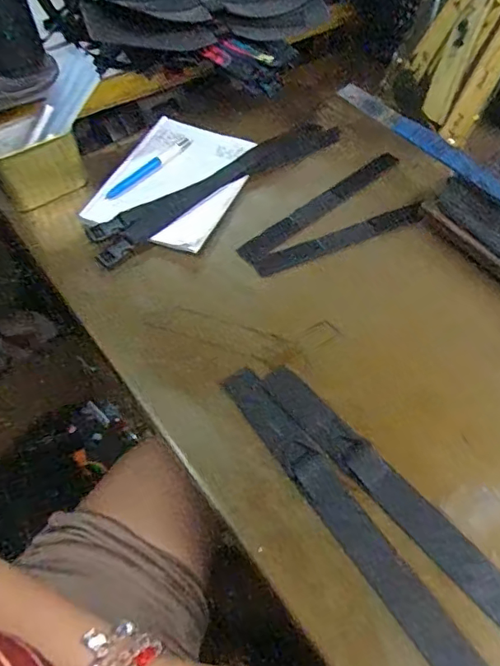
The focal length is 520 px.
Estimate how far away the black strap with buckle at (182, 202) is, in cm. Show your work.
Endpoints: (102, 247), (338, 131)
Physical size ≈ 33.6 cm
Size in the image = √((338 − 102)² + (247 − 131)²) = 263 px
Depth = focal length × physical size ÷ size in the image = 520 × 33.6 ÷ 263 = 66.4 cm
